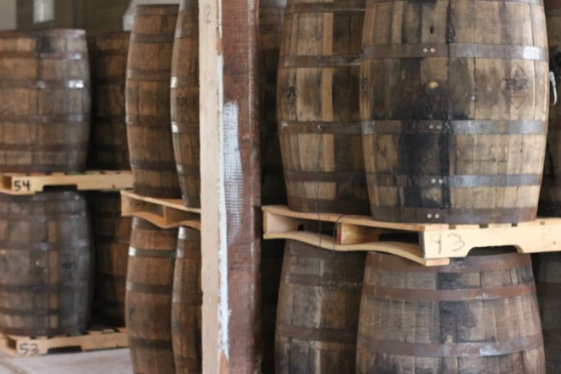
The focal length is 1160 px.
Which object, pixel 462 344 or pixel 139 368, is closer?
pixel 462 344

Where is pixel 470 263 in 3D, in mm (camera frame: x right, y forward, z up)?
(807, 4904, -325)

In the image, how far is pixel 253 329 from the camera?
225 inches

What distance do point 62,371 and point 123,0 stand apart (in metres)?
6.95

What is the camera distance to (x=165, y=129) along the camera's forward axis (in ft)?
22.9

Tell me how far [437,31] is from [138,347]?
301cm

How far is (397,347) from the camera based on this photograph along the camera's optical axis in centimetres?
490

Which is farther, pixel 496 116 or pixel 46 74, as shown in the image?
pixel 46 74

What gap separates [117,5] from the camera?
582 inches

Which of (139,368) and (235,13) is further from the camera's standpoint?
(139,368)

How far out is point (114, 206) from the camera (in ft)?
31.6

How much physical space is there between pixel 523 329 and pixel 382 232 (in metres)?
0.79

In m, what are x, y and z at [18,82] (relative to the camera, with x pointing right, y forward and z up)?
(-2.06, 9.12, 0.82)

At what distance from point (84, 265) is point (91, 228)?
33 cm

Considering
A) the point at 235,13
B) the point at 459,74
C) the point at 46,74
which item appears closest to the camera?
the point at 459,74

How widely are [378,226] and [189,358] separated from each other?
1.77 metres

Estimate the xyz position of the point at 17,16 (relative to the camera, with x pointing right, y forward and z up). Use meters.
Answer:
(-3.99, 17.58, 2.58)

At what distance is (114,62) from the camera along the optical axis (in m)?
9.54

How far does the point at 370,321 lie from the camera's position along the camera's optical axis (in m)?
5.01

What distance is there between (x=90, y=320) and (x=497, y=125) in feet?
18.2

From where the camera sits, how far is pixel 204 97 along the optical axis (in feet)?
18.6

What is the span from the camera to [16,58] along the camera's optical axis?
9126 millimetres

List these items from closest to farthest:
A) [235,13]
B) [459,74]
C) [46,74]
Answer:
1. [459,74]
2. [235,13]
3. [46,74]
